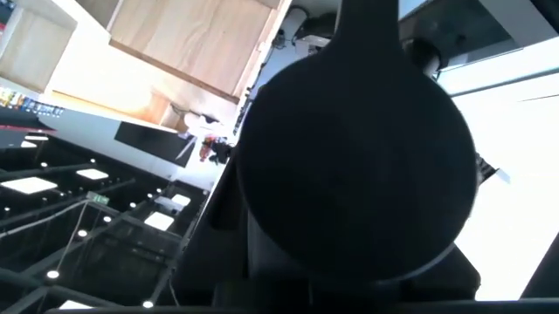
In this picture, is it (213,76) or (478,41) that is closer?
(478,41)

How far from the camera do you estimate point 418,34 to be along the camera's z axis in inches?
20.52

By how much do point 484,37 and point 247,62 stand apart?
49.2 cm

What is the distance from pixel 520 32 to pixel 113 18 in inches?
30.58

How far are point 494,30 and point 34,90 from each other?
885mm

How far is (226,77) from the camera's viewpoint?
712mm

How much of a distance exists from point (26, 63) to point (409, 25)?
798 millimetres

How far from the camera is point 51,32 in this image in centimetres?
63.6

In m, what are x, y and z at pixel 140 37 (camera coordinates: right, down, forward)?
(-0.326, -0.276, 0.664)

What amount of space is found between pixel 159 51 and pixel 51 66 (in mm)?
235

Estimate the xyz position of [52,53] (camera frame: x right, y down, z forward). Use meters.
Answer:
(-0.509, -0.229, 0.635)

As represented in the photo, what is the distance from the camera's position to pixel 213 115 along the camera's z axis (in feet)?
4.113

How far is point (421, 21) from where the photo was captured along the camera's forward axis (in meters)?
0.499

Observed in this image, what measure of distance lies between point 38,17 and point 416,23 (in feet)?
2.607

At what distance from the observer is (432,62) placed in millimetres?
526

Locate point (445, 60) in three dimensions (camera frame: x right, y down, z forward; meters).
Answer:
(0.317, -0.182, 0.543)

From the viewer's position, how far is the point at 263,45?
2.359 feet

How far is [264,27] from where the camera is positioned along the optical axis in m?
0.727

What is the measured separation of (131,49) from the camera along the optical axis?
66.1 centimetres
